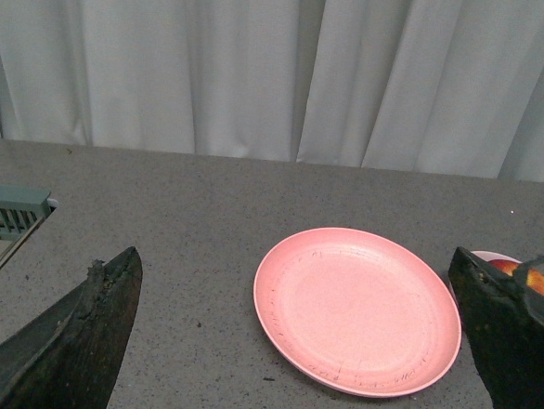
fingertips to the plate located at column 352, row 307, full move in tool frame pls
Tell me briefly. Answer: It's 101 millimeters right, 265 millimeters down and 227 millimeters forward.
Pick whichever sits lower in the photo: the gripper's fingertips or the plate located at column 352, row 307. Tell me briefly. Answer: The plate located at column 352, row 307 is lower in the photo.
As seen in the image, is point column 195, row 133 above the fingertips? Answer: Yes.
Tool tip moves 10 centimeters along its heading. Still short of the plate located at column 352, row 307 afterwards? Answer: Yes
